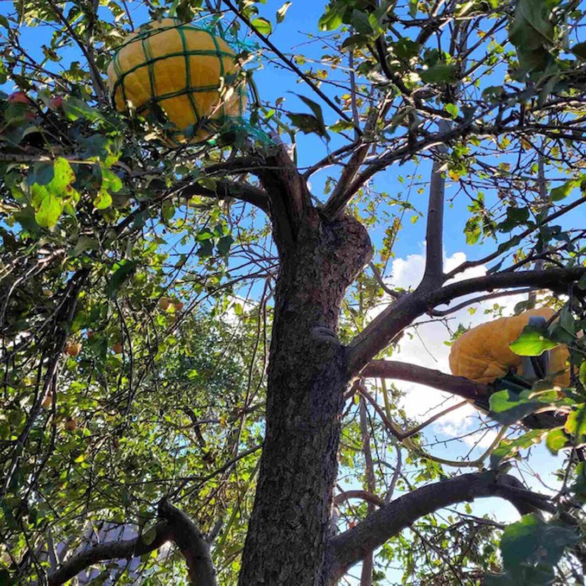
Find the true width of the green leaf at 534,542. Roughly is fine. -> 6 centimetres
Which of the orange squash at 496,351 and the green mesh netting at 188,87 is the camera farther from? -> the orange squash
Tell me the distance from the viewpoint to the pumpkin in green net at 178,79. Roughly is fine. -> 154 centimetres
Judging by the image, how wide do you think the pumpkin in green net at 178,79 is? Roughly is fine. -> 26 centimetres
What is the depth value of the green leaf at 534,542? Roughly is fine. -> 97 centimetres
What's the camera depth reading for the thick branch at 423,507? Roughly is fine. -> 184 centimetres
